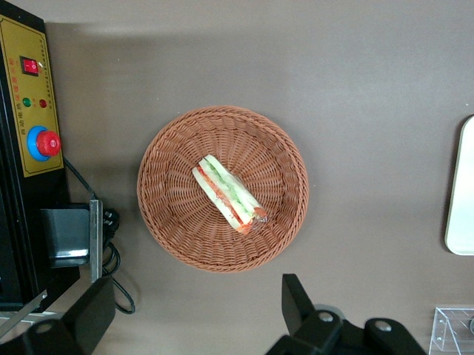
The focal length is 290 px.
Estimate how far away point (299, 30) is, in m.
0.481
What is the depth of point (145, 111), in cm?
51.8
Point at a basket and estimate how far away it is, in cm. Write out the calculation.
Location: (167, 222)
Edge pixels: (137, 189), (308, 189)
Size in the image = 308 - 137 = 171 px
Actual size ≈ 29.1 cm
Depth = focal length * actual size / size in the image = 290 * 29.1 / 171 = 49.4 cm
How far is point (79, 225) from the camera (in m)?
0.495
